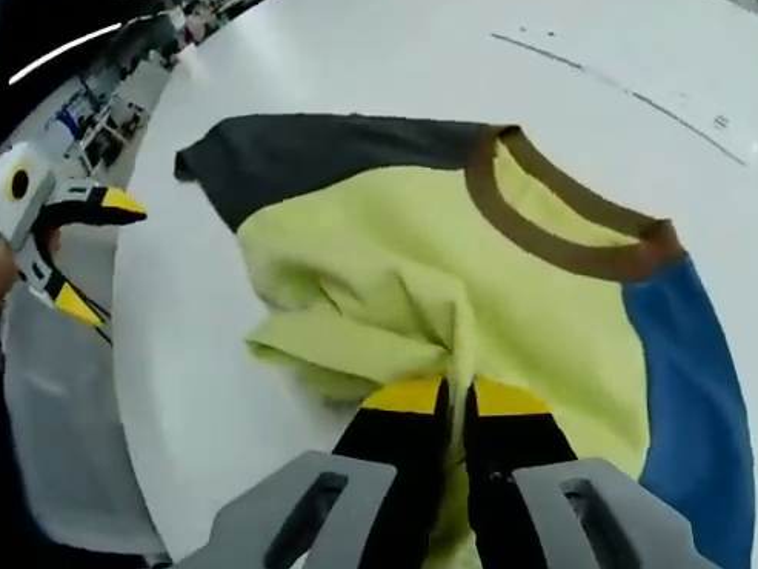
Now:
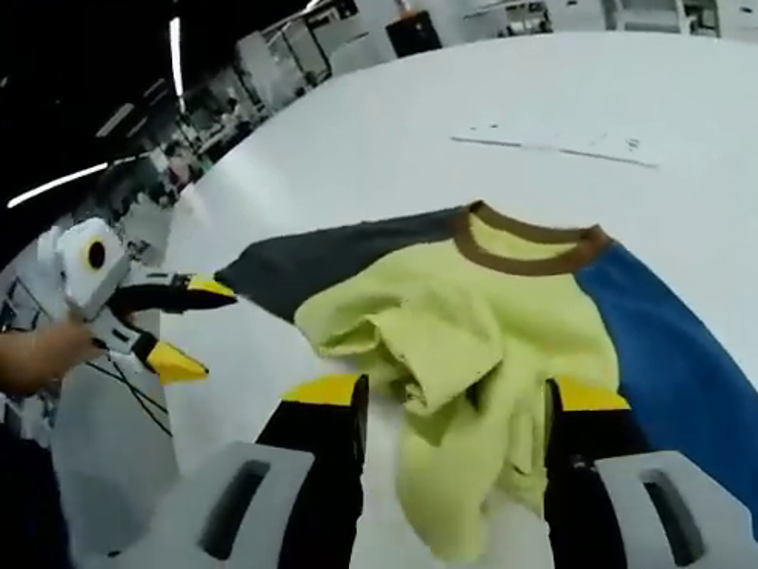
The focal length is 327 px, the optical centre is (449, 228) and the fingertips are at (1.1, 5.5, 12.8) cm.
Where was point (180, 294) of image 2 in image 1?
[96, 209]
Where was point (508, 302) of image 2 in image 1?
[517, 298]
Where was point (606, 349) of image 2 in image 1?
[641, 430]
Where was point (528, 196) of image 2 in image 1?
[580, 139]
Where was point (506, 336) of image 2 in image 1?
[501, 351]
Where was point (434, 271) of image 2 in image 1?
[426, 213]
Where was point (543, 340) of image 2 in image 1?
[553, 378]
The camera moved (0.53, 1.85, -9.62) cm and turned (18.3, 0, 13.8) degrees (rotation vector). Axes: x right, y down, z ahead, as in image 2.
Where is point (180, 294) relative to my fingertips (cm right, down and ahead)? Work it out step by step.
Same point in image 1: (96, 209)
Lens distortion: significant, but it mostly cancels in the depth
Without the rotation = (96, 209) rotated by (-18.3, 0, -13.8) degrees = (88, 408)
Disparity in y = 408 - 294 = 114 px
Pixels from centre = 408 - 228 = 180 px
Depth = (focal length * move down - pixels from centre * move ahead) / disparity = (327 * 1.85 - 180 * (-9.62)) / 114 = (604.95 - (-1731.6)) / 114 = 2336.55 / 114 = 20.5 cm
Right of the camera: about -23.0 cm
Down from the camera: about 5.7 cm
From the fingertips = (right, down, depth) - fingertips = (-23.0, 5.7, 20.5) - (1.1, 5.5, 12.8) = (-24.1, 0.2, 7.7) cm
Would closing now pinch that exact spot? no
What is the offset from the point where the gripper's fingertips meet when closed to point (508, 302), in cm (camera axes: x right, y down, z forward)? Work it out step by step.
Same point in image 1: (517, 298)
Lens distortion: small
Without the rotation = (517, 298) rotated by (-18.3, 0, -13.8) degrees = (555, 397)
Disparity in y = 397 - 302 = 95 px
Pixels from centre = 397 - 228 = 169 px
Depth = (focal length * move down - pixels from centre * move ahead) / disparity = (327 * 1.85 - 169 * (-9.62)) / 95 = (604.95 - (-1625.78)) / 95 = 2230.73 / 95 = 23.5 cm
Right of the camera: about 4.4 cm
Down from the camera: about 5.5 cm
From the fingertips = (right, down, depth) - fingertips = (4.4, 5.5, 23.5) - (1.1, 5.5, 12.8) = (3.3, 0.0, 10.7) cm
Would closing now pinch that exact spot? no
